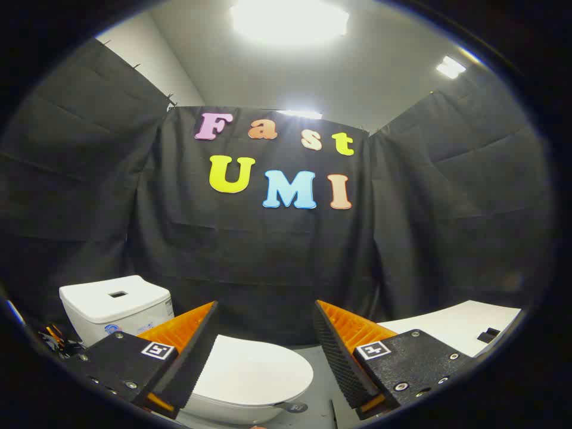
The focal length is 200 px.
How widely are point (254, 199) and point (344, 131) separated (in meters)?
1.180

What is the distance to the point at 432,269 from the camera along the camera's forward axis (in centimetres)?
78.6

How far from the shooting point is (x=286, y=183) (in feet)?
4.641

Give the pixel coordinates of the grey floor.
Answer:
(324,369)

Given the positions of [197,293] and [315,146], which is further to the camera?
[315,146]

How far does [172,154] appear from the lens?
3.898 ft

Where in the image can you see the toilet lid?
(252, 372)

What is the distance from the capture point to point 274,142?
4.974 feet

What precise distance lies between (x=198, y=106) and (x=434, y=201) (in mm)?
2039

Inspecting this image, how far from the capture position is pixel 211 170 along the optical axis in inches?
51.39

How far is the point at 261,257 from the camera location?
1.208 metres

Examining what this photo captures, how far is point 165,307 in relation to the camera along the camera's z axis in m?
0.468

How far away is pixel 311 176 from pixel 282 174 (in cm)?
22.4

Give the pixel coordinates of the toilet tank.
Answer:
(114, 307)

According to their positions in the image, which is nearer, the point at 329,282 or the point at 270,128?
the point at 329,282

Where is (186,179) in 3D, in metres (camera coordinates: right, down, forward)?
(-0.673, -0.282, 1.195)

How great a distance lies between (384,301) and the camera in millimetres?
970

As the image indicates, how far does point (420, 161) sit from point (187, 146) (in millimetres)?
1681

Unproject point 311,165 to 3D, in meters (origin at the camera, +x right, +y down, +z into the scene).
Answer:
(0.208, -0.439, 1.487)

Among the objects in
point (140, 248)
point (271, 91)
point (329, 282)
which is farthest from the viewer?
point (271, 91)
